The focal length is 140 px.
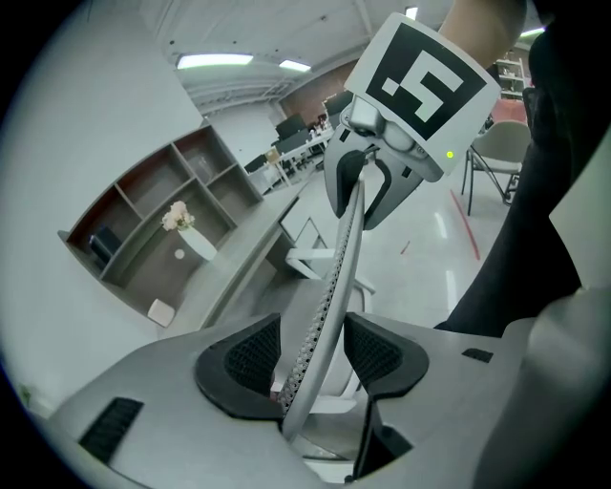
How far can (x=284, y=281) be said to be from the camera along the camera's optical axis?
91.0cm

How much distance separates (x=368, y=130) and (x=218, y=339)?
0.168 metres

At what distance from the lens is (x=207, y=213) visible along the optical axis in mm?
694

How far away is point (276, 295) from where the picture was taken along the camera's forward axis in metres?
0.857

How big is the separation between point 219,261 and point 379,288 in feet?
3.007

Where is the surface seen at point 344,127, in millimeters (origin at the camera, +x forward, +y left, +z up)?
(115, -35, 113)

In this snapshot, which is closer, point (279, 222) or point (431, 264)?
point (279, 222)

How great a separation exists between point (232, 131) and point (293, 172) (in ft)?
6.594

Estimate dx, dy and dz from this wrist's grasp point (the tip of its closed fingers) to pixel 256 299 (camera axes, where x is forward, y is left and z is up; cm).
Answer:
(78.3, 35.3, -31.4)

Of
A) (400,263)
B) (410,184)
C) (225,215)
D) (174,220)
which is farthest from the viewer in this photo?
(400,263)

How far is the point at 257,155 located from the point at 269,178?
74.9cm

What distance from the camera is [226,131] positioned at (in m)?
2.819

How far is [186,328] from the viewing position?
34.5 cm

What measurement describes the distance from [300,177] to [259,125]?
7.346ft

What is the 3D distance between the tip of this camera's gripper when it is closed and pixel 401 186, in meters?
0.134

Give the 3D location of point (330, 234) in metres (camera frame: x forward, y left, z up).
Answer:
(1.506, -0.238, 0.104)

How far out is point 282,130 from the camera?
7.430 feet

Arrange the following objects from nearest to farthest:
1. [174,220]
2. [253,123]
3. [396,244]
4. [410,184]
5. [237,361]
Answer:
[237,361], [410,184], [174,220], [396,244], [253,123]

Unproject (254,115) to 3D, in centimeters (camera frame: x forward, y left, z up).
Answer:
(330.1, 160.9, 387.1)

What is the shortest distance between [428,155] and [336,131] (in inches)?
3.46

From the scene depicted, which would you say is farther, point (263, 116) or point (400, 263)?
point (263, 116)

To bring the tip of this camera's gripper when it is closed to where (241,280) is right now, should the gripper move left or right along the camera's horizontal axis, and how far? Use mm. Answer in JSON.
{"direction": "left", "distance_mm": 241}

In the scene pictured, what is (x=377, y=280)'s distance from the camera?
0.901 m

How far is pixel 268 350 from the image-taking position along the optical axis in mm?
89

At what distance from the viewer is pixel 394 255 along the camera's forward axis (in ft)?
3.155

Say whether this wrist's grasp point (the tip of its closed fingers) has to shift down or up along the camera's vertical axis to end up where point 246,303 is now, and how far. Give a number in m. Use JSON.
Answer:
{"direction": "down", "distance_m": 0.322}

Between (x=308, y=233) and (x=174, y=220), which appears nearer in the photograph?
(x=174, y=220)
